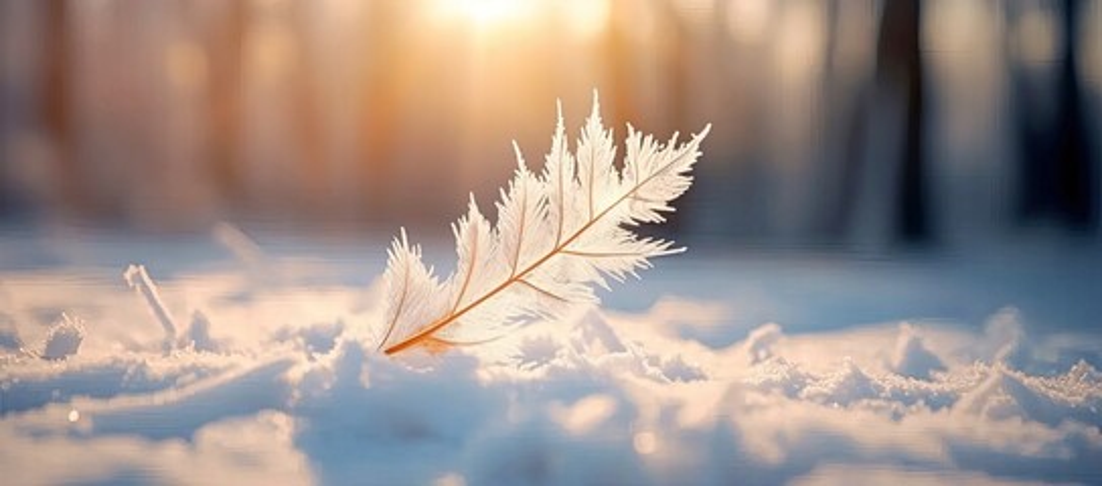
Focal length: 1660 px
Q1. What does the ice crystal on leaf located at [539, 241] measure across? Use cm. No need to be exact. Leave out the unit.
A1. 3

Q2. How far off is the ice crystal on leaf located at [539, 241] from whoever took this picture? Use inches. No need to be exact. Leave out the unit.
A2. 13

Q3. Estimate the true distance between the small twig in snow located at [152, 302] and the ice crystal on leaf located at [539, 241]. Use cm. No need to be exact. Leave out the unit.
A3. 8

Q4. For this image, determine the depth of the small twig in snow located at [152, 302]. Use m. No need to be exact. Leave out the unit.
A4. 0.35

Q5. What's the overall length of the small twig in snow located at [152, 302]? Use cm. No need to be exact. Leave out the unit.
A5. 2

